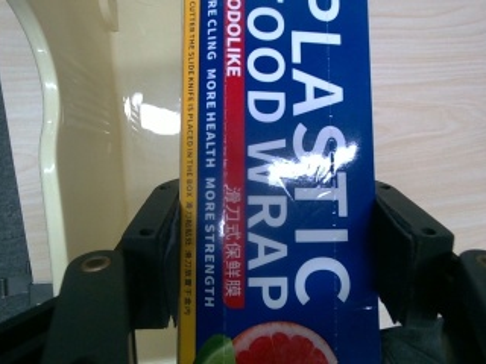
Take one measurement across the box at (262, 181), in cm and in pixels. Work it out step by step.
Actual span ≈ 5.3 cm
Edges: (181, 181), (372, 181)
Span in the image = 372 - 181 = 191 px
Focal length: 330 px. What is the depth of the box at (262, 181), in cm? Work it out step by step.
Depth = focal length × actual span / span in the image = 330 × 5.3 / 191 = 9.2 cm
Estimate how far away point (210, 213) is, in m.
0.087
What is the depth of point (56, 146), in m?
0.194
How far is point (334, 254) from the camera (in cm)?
8.7
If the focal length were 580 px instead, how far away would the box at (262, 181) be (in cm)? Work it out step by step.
Depth = focal length × actual span / span in the image = 580 × 5.3 / 191 = 16.1 cm
